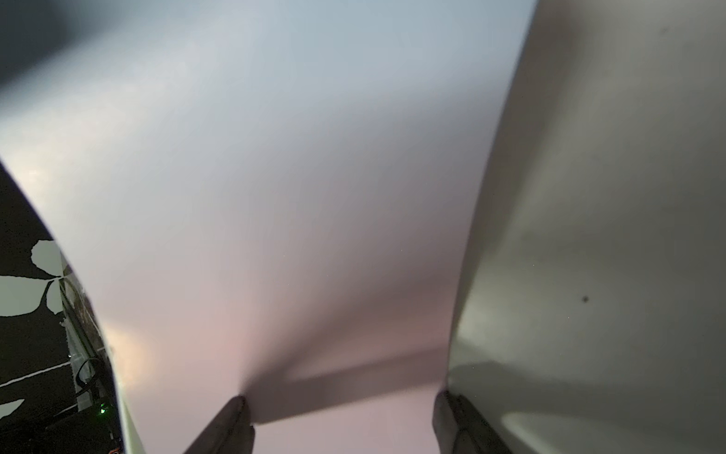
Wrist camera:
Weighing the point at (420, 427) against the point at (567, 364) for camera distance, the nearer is the point at (567, 364).
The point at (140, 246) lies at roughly 6.4 cm from the camera.
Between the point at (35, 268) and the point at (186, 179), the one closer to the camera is the point at (186, 179).
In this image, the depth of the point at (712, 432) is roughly 6.3 cm.
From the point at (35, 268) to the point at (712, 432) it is 77.7 cm.
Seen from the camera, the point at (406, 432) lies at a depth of 10.2 cm.
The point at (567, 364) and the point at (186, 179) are 9.2 cm apart.
